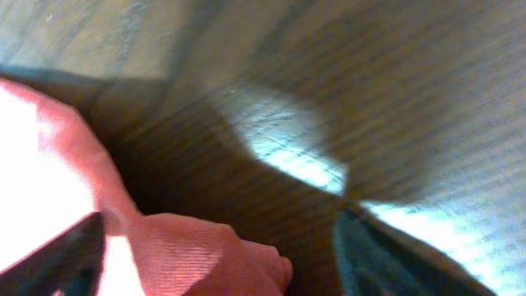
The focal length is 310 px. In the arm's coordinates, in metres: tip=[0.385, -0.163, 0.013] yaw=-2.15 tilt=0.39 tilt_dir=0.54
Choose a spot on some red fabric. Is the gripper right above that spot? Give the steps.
Red fabric: at (11, 153)
Spot straight below the gripper: (223, 226)
Error right in the image ≈ -0.103 m
Error up in the image ≈ 0.008 m
Image right, in the arm's axes = (cos(yaw), sin(yaw)) = (cos(-2.15), sin(-2.15)) = (-0.547, -0.837)
Image up, in the arm's axes = (-sin(yaw), cos(yaw)) = (0.837, -0.547)
Move = error right × image right + error up × image up = -0.103 × (-0.547, -0.837) + 0.008 × (0.837, -0.547) = (0.063, 0.082) m
New position = tip + move = (0.385, -0.163) + (0.063, 0.082) = (0.448, -0.081) m
Length of the move = √(0.063² + 0.082²) = 0.103 m
Lined up (within 0.02 m)? 0.103 ≥ 0.02, so no
